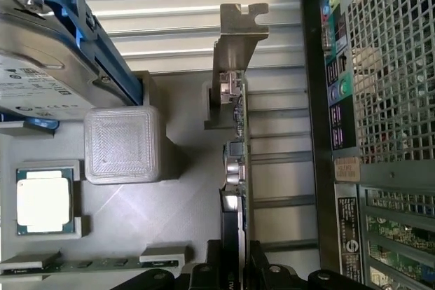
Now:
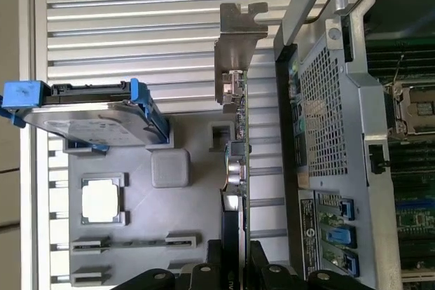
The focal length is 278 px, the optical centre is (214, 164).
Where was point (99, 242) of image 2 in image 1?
[41, 264]
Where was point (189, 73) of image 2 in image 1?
[176, 18]
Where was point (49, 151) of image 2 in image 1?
out of view
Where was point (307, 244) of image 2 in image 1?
[347, 262]
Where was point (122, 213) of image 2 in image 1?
[78, 219]
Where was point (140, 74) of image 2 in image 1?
[105, 19]
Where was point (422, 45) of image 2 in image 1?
out of view
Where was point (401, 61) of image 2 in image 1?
out of view
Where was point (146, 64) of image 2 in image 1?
[113, 5]
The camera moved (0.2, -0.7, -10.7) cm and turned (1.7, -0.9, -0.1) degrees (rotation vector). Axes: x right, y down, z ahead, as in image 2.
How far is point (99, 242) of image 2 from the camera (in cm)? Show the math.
Same point in image 1: (41, 264)
Lens distortion: small
Corrected for the turn = (41, 264) rotated by (-1.7, 0.9, 0.1) degrees = (45, 272)
Parallax in x = 45 − 99 = -54 px
Pixels from centre = 45 − 214 = -169 px
Depth = (focal length × move right − pixels from centre × move ahead) ÷ parallax = (278 × 0.2 − (-169) × (-10.7)) ÷ (-54) = (55.6 − 1808.3) ÷ (-54) = -1752.7 ÷ (-54) = 32.5 cm
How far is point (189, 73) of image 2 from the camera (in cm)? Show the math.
Same point in image 1: (176, 18)
Lens distortion: small
Corrected for the turn = (176, 18) rotated by (-1.7, 0.9, 0.1) degrees = (181, 29)
Parallax in y = 29 − 73 = -44 px
Pixels from centre = 29 − 164 = -135 px
Depth = (focal length × move down − pixels from centre × move ahead) ÷ parallax = (278 × (-0.7) − (-135) × (-10.7)) ÷ (-44) = (-194.6 − 1444.5) ÷ (-44) = -1639.1 ÷ (-44) = 37.3 cm
